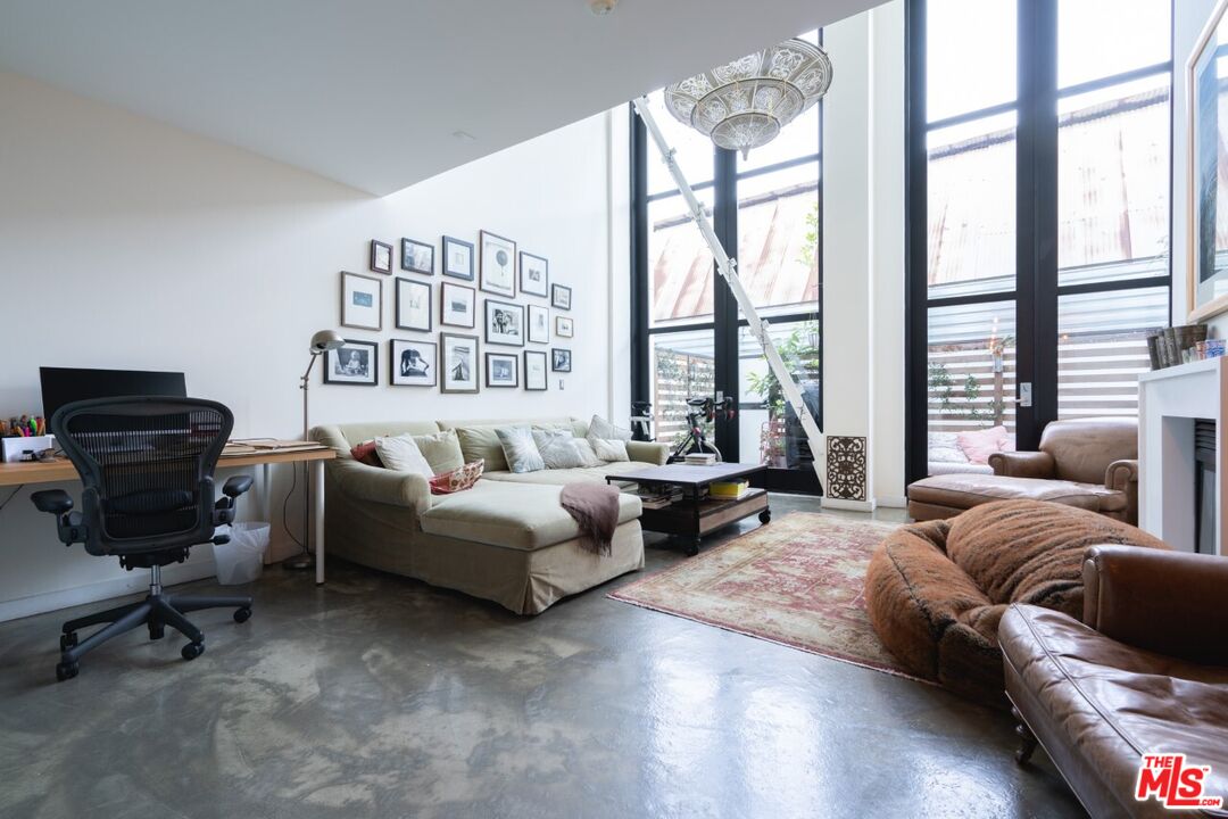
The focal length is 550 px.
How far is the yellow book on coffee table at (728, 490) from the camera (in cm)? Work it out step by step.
Edges: (708, 490), (747, 490)
Physical span ≈ 28.6 cm
Span in the image = 747 − 708 = 39 px
Distance from the camera = focal length × physical span ÷ span in the image = 550 × 28.6 ÷ 39 = 403.3 cm
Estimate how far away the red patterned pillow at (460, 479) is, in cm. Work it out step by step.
Edges: (430, 490), (484, 469)
Physical span ≈ 37.7 cm
Span in the image = √((484 − 430)² + (490 − 469)²) = 58 px
Distance from the camera = focal length × physical span ÷ span in the image = 550 × 37.7 ÷ 58 = 357.5 cm
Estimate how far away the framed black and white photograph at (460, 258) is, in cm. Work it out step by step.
Edges: (458, 238), (458, 279)
Physical span ≈ 34.2 cm
Span in the image = 279 − 238 = 41 px
Distance from the camera = focal length × physical span ÷ span in the image = 550 × 34.2 ÷ 41 = 458.8 cm
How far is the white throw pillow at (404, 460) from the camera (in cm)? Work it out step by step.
Edges: (375, 439), (434, 476)
Physical span ≈ 44.2 cm
Span in the image = √((434 − 375)² + (476 − 439)²) = 70 px
Distance from the camera = focal length × physical span ÷ span in the image = 550 × 44.2 ÷ 70 = 347.3 cm
